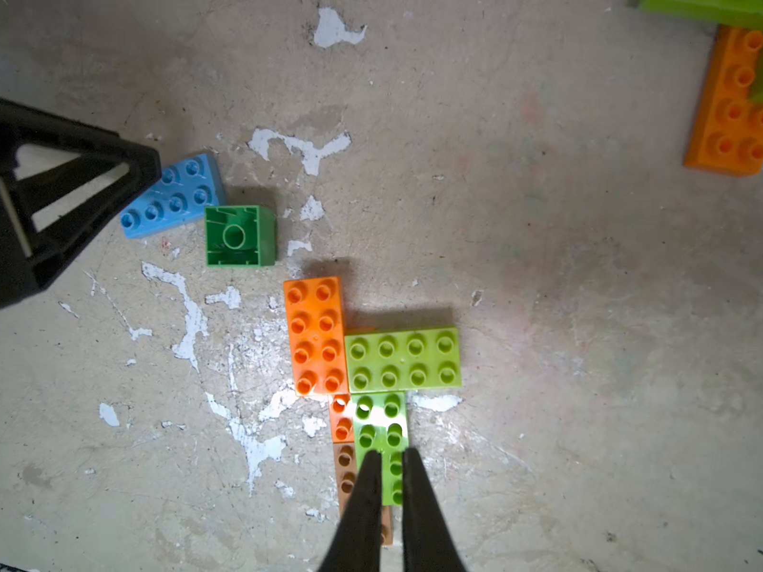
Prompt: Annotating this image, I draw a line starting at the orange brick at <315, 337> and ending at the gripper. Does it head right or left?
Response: right

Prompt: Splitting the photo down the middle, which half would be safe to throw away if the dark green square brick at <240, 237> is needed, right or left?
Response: right

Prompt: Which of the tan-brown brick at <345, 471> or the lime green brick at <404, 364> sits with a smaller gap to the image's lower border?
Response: the tan-brown brick

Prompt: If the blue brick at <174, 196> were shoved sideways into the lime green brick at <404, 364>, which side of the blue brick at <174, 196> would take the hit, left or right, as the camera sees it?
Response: right

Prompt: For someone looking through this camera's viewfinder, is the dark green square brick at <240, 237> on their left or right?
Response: left

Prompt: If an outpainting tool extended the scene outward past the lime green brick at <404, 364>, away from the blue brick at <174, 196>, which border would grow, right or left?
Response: right

